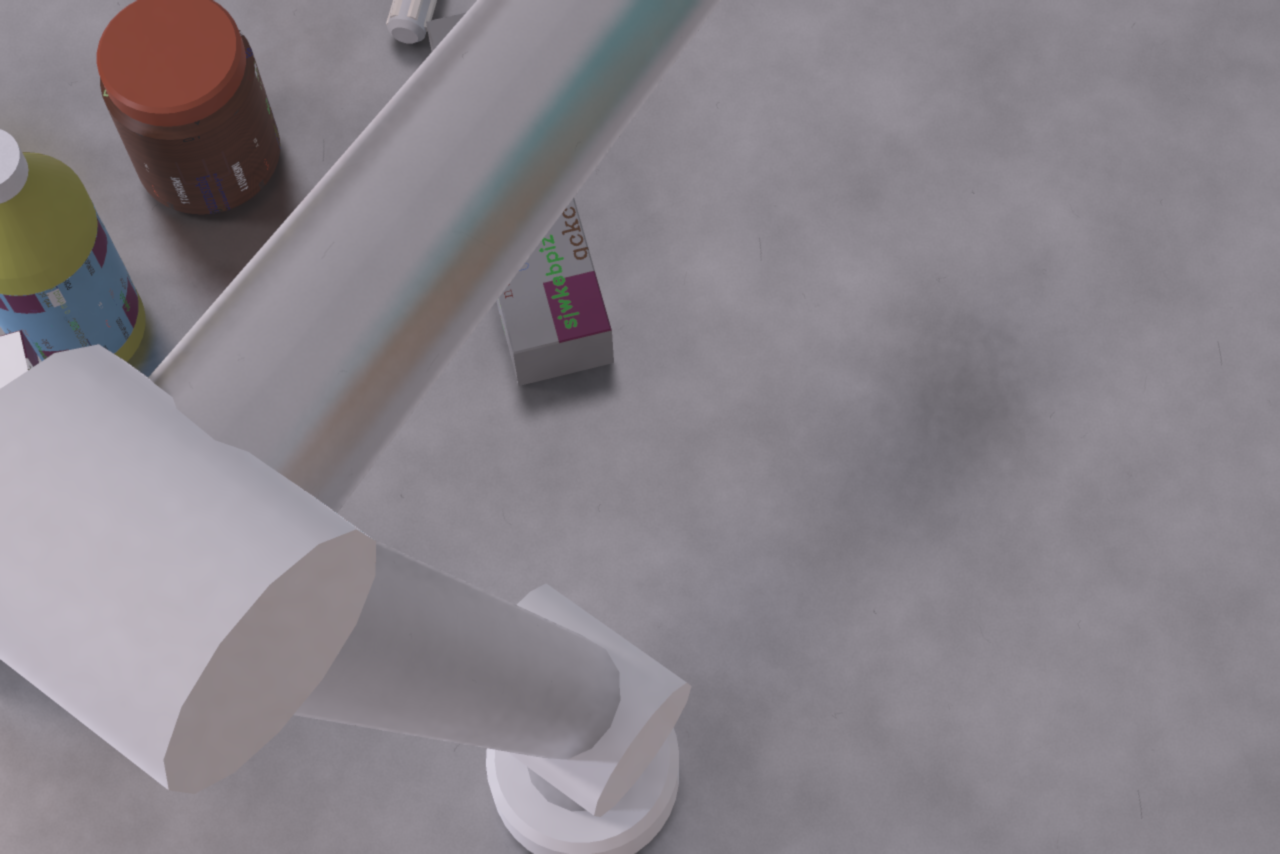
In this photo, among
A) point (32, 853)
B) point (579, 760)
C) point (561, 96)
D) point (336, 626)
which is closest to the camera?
point (336, 626)

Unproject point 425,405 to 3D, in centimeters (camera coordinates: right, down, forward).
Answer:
(-10.1, -1.0, 101.5)

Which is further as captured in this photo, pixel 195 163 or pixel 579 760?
pixel 195 163

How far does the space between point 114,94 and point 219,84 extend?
0.157 ft

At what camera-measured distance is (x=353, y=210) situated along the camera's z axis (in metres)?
0.47

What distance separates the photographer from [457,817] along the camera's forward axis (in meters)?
0.94

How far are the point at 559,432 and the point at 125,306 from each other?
21.1cm

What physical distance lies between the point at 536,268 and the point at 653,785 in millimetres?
251

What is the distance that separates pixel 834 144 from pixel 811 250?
0.06m

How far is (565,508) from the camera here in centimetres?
99.3

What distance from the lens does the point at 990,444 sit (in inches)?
39.44

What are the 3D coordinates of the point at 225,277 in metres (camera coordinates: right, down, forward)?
(-0.202, -0.073, 1.044)

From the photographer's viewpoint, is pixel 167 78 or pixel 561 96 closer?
pixel 561 96

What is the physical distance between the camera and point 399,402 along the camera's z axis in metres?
0.46

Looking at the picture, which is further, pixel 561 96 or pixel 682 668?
pixel 682 668

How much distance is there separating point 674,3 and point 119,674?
9.09 inches

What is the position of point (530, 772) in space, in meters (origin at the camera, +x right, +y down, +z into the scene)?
(-0.045, 0.143, 0.885)

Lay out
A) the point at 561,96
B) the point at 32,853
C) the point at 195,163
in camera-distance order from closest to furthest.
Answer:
the point at 561,96, the point at 32,853, the point at 195,163

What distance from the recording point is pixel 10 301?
94.2cm

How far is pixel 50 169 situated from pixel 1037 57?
48.9cm

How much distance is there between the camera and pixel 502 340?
1.03m

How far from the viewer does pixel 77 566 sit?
0.40 metres

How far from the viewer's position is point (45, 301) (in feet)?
3.10
